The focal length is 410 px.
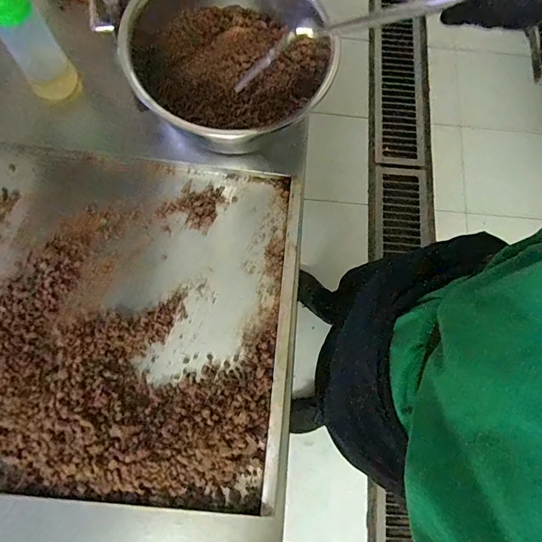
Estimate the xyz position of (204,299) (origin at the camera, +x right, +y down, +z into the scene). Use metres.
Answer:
(-0.107, 0.045, 0.660)

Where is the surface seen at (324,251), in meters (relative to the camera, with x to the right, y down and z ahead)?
(0.202, -0.076, 1.544)

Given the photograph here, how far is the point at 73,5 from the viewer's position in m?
0.83

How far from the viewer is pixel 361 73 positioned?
5.631 ft

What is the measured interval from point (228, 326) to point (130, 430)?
0.661 ft

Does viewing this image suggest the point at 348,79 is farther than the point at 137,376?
Yes

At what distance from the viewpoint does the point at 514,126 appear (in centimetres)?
177.8

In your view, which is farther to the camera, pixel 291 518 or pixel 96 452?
pixel 291 518

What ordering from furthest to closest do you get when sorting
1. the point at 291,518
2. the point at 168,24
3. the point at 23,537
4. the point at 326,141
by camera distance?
1. the point at 326,141
2. the point at 291,518
3. the point at 168,24
4. the point at 23,537

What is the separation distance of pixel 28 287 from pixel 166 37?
1.546 ft

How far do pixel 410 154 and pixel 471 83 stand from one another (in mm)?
408

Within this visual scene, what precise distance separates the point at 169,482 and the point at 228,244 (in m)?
0.36

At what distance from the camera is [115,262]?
66.5cm

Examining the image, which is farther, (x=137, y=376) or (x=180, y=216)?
(x=180, y=216)

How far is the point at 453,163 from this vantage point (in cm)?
173.5

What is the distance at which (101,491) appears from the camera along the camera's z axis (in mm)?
564

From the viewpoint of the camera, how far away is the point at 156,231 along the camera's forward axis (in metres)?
0.68

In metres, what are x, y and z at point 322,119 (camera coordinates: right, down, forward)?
(0.220, -0.645, 1.707)

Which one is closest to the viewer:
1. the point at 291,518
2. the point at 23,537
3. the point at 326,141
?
the point at 23,537

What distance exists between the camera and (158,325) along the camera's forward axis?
0.64m

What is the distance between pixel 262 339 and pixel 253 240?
165 millimetres

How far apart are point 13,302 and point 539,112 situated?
2062 millimetres

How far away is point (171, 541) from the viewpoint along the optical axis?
1.884 ft
